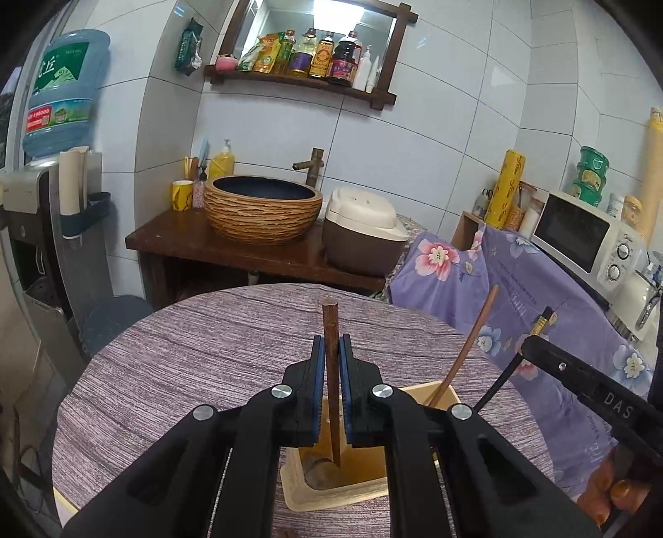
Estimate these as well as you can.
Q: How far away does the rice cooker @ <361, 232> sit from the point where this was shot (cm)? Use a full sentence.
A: The z-distance from the camera to the rice cooker @ <361, 232> is 60 cm.
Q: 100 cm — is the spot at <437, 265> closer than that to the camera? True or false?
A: True
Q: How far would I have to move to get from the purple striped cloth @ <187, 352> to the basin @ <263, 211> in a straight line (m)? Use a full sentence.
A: The distance from the purple striped cloth @ <187, 352> to the basin @ <263, 211> is 0.41 m.
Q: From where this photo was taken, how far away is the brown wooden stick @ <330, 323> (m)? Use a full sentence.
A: The camera sees the brown wooden stick @ <330, 323> at a depth of 0.11 m.
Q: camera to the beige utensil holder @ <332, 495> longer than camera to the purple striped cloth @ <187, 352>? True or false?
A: False
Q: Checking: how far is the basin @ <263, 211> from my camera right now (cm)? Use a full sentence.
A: From where the picture was taken, the basin @ <263, 211> is about 62 cm away.
